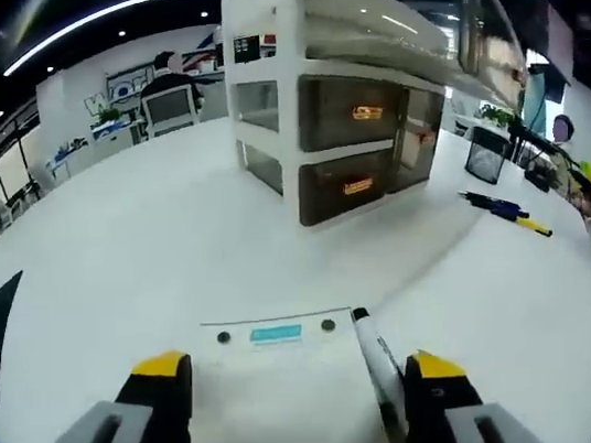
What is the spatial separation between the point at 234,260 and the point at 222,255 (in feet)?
0.05

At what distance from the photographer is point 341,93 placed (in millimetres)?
152

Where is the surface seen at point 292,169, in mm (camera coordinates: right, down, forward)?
(-2, -42, 181)

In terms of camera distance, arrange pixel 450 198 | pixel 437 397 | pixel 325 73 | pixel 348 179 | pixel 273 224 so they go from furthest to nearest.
pixel 450 198 > pixel 273 224 > pixel 348 179 > pixel 325 73 > pixel 437 397

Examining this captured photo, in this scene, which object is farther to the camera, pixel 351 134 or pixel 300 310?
pixel 351 134

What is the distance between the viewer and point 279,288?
0.534 feet

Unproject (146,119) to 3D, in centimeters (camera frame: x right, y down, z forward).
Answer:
(-136.8, -98.8, 168.3)

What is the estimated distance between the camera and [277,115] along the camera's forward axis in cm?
18.4

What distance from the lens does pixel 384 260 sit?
182 millimetres

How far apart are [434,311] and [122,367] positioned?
228mm

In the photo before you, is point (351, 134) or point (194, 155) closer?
point (351, 134)

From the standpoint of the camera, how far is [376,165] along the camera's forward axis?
0.21m

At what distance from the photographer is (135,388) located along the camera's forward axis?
0.06 m

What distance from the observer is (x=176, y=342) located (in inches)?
4.93

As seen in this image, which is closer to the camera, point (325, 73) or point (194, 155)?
point (325, 73)

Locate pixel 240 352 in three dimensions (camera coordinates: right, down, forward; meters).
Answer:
(-0.033, 0.077, 0.120)

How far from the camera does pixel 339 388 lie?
0.10 meters

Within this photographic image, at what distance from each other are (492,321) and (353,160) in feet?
0.59

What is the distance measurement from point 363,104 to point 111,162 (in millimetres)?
753

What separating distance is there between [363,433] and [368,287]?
0.10 meters

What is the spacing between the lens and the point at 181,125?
182.0cm

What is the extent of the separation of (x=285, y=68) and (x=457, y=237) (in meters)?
0.23

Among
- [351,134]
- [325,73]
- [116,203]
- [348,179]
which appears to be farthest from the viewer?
[116,203]
